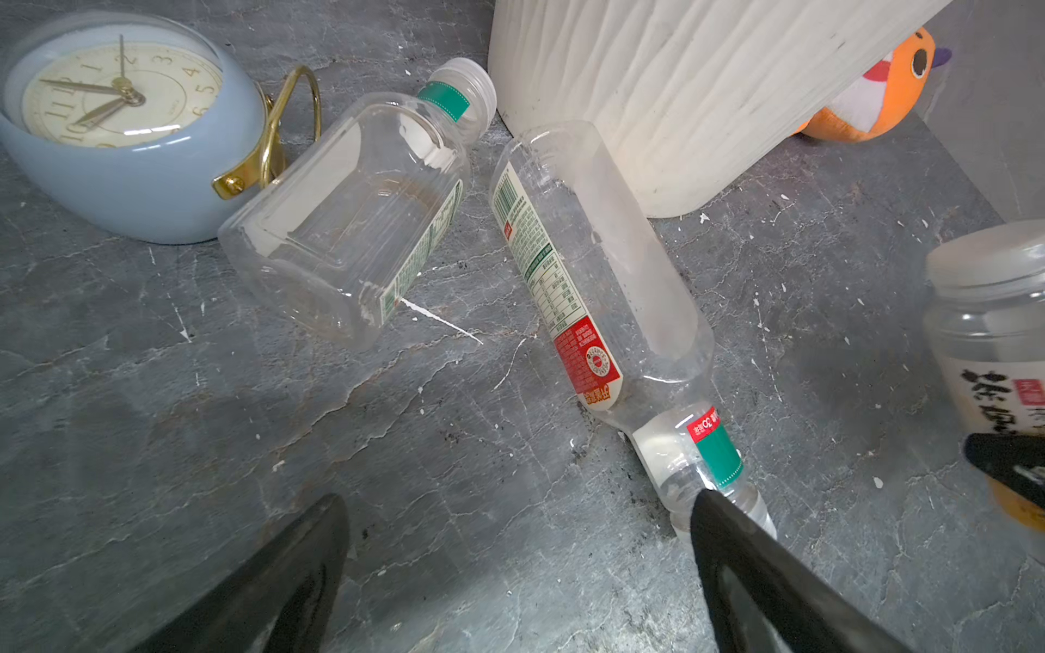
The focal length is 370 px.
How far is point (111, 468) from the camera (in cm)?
13.7
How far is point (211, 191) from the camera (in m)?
0.15
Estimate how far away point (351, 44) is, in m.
0.25
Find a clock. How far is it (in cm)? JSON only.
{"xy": [139, 123], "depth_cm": 14.3}
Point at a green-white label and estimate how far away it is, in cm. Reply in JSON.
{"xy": [444, 216], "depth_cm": 17.9}
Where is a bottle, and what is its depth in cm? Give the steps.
Pixel: (629, 330)
Endpoints: (567, 373), (699, 312)
Span in pixels = sqrt((699 - 567)**2 + (373 - 312)**2) = 145 px
Actual span ~ 6.7 cm
Distance = focal length * actual span / span in pixels = 370 * 6.7 / 145 = 17.1 cm
